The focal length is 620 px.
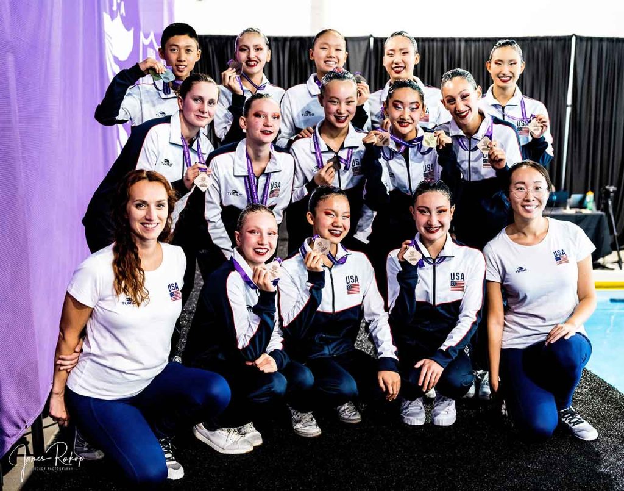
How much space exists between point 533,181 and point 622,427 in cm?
125

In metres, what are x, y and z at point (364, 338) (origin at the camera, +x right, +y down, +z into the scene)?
(0.34, 0.62, 4.13)

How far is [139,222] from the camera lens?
236cm

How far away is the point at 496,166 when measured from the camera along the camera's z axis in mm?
3152

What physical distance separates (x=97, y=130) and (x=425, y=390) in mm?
2642

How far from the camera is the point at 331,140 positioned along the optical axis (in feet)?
11.0

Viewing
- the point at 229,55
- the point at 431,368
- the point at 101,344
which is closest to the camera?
the point at 101,344

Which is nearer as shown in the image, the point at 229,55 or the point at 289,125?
the point at 289,125

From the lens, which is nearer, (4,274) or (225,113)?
(4,274)

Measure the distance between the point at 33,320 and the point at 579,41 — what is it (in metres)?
7.64

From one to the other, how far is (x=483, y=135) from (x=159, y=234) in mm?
1796

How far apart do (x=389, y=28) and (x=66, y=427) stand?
7.18m

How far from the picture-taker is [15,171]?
251 centimetres

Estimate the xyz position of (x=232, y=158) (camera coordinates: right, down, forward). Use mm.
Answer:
(-412, -449, 3234)

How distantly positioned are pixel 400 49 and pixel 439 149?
37.8 inches

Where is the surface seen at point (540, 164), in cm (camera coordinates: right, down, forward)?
(122, -43, 332)

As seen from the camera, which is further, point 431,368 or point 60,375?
point 431,368

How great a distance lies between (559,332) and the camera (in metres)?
2.82

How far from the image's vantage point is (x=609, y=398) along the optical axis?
3295 mm

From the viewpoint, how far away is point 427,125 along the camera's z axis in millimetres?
3809

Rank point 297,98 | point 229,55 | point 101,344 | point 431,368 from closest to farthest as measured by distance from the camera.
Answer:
point 101,344 → point 431,368 → point 297,98 → point 229,55

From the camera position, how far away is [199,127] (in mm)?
3264

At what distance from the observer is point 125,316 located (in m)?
2.29
